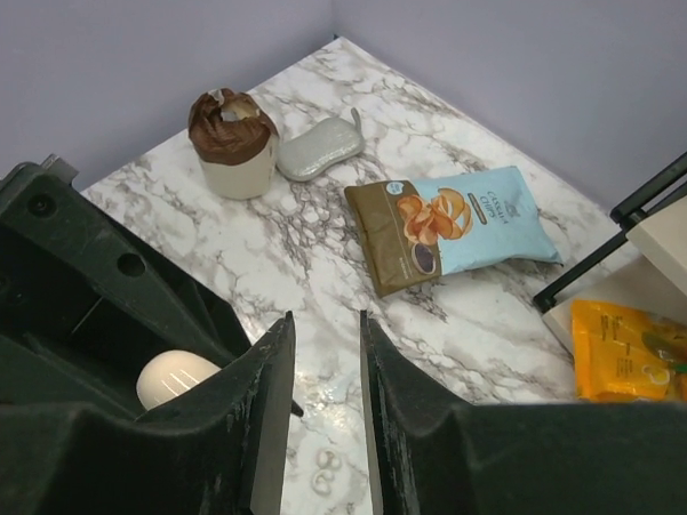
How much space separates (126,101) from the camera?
71.5 centimetres

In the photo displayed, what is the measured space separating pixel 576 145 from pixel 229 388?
74.1 centimetres

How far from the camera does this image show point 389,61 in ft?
2.880

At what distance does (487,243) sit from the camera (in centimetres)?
61.4

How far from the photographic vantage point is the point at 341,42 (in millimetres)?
911

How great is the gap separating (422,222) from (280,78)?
1.402 ft

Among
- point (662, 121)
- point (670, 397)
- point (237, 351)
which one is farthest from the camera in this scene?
point (662, 121)

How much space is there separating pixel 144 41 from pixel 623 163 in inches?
28.92

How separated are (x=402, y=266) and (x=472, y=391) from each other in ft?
0.605

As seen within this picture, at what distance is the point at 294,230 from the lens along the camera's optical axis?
68.6cm

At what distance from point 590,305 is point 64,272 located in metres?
0.551

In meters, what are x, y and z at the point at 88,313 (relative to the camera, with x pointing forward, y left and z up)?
(0.178, 0.102, -0.022)

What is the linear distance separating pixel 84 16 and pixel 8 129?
0.187 m

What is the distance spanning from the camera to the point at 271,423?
9.8 cm

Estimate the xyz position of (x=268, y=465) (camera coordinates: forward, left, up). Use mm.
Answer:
(95, 16, -45)

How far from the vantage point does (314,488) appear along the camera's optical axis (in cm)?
51.0

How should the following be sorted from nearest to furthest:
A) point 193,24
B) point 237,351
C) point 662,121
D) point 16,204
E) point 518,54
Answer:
point 16,204 → point 237,351 → point 662,121 → point 518,54 → point 193,24

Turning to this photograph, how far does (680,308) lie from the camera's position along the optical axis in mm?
595

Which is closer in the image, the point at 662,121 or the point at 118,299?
the point at 118,299

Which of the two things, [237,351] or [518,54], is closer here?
[237,351]

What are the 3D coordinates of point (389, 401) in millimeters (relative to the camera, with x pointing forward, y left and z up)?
(79, -8, -25)

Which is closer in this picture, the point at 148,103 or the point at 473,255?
the point at 473,255

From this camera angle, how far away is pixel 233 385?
88 mm
